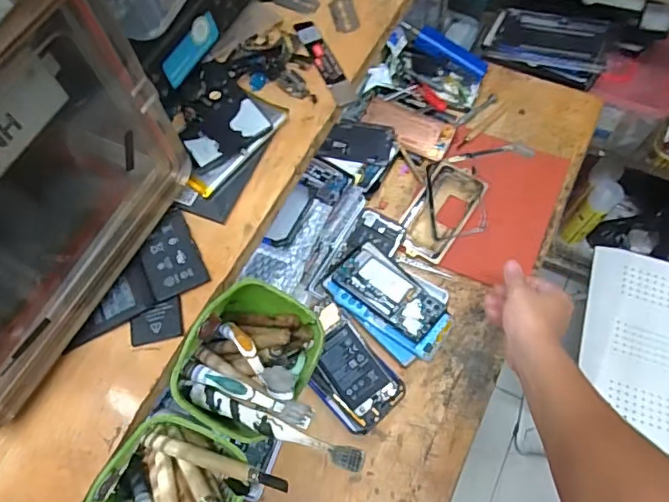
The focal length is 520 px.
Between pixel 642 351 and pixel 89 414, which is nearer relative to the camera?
pixel 89 414

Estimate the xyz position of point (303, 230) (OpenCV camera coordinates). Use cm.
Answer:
(-4.1, -2.7, 67.6)

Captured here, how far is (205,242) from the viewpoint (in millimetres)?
362

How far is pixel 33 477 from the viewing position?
0.306 m

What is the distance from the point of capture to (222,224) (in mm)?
368

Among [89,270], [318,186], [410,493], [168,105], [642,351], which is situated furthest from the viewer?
[642,351]

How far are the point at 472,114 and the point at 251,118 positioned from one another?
22.13 inches

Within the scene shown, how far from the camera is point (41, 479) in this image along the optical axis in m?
0.305

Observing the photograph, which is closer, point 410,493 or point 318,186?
point 410,493

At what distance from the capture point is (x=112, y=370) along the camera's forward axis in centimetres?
33.1

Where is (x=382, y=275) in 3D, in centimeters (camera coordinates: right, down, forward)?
(6.8, 3.4, 72.5)

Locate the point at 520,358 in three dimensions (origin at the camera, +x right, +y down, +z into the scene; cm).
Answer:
(18.8, 10.8, 52.2)

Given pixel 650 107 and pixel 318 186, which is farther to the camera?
pixel 650 107

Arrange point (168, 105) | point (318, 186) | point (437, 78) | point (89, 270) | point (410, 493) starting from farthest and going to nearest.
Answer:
1. point (437, 78)
2. point (318, 186)
3. point (410, 493)
4. point (168, 105)
5. point (89, 270)

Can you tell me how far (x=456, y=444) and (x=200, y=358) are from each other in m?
0.401

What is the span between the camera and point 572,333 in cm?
100.1

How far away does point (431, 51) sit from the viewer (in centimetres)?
85.3

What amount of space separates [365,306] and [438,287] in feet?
0.376

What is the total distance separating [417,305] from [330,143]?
0.293 meters

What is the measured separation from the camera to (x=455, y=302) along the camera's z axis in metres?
0.739

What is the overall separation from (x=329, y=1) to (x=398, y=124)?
405mm

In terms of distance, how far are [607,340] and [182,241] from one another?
90.2 centimetres

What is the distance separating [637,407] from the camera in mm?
948
